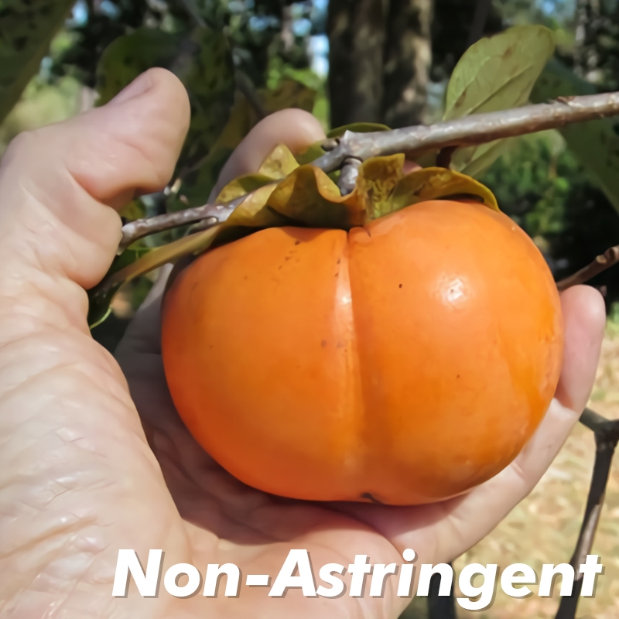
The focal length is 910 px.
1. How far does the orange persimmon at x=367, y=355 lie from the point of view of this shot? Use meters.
approx. 0.191 m
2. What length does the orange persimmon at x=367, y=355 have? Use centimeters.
approx. 8.4 cm
